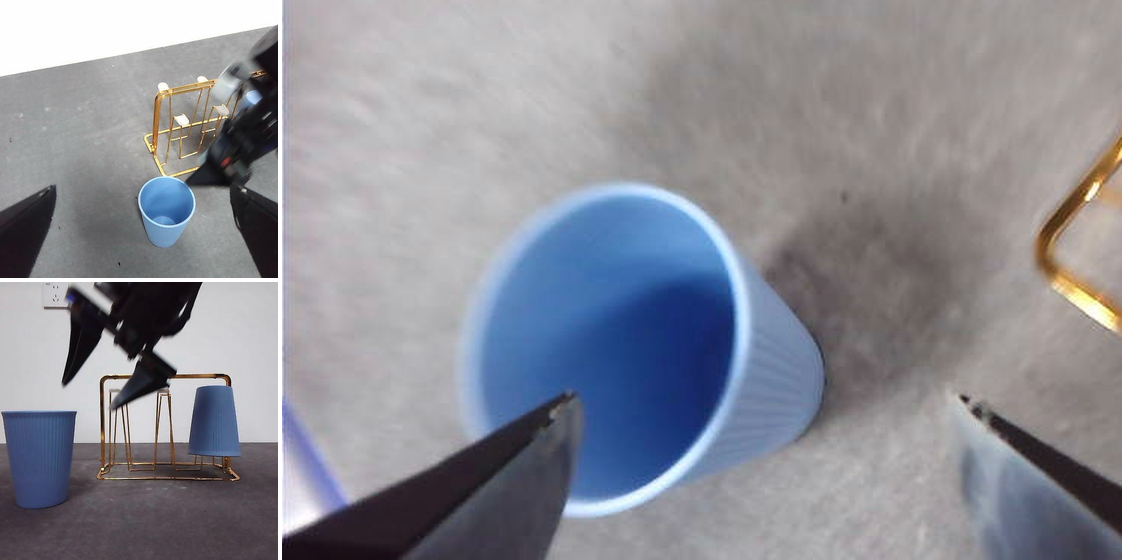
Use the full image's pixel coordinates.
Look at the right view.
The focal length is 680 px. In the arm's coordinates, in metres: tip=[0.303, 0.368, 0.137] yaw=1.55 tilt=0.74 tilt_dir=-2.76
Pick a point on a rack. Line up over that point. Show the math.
Rack: at (1113, 307)
Spot straight below the gripper: (884, 446)
Gap right in the picture ≈ 0.078 m
Gap up in the picture ≈ 0.044 m
Picture right, in the arm's axes = (cos(yaw), sin(yaw)) = (cos(1.55), sin(1.55)) = (0.021, 1.000)
Picture up, in the arm's axes = (-sin(yaw), cos(yaw)) = (-1.000, 0.021)
Move = gap right × picture right + gap up × picture up = 0.078 × (0.021, 1.000) + 0.044 × (-1.000, 0.021) = (-0.042, 0.079) m
Target = tip + move = (0.303, 0.368) + (-0.042, 0.079) = (0.261, 0.447) m
Length of the move = √((-0.042)² + 0.079²) = 0.089 m
Lined up before moving (within 0.02 m)? 0.089 ≥ 0.02, so no
